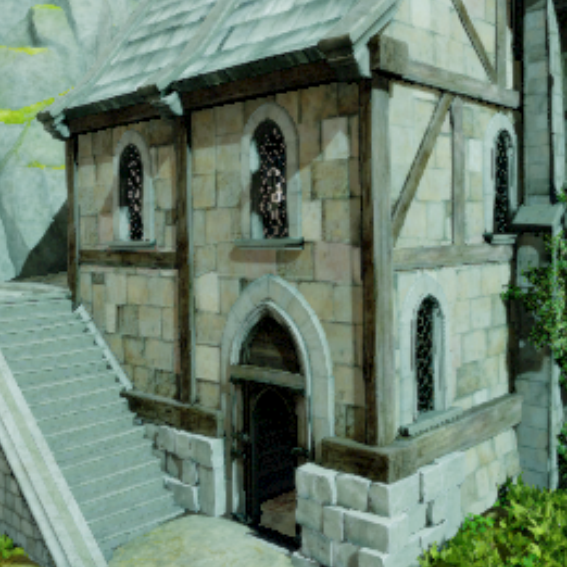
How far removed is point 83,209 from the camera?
1538cm

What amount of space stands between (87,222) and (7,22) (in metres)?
11.4

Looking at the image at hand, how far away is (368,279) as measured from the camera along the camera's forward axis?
31.8ft

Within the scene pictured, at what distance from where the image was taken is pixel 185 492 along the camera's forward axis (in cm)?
1266

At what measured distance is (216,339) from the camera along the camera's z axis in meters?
12.4

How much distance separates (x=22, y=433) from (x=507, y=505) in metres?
8.16

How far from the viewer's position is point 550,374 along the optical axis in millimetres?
11947

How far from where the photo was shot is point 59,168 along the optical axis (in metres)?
20.5

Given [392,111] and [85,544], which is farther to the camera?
[85,544]

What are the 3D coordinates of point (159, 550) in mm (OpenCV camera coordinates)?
(-1857, 4124, 11572)

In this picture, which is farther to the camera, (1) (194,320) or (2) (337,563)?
(1) (194,320)

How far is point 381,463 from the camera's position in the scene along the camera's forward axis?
9.63 m

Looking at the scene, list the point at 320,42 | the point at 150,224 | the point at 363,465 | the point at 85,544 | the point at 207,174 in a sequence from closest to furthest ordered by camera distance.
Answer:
1. the point at 320,42
2. the point at 363,465
3. the point at 85,544
4. the point at 207,174
5. the point at 150,224

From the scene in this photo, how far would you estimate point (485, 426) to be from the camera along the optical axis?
1145cm

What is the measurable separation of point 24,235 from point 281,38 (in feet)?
37.8

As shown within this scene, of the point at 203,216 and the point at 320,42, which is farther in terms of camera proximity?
the point at 203,216

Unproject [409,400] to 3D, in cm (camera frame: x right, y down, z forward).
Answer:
(192, 171, 1038)

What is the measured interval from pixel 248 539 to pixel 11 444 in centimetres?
423

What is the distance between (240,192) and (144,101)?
2977 mm

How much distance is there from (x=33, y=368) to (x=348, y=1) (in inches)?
348

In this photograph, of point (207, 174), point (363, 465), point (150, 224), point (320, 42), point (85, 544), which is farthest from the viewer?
point (150, 224)

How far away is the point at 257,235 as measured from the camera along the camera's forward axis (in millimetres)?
11517

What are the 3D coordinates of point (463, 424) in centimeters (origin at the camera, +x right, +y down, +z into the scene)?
(290, 220, 1097)
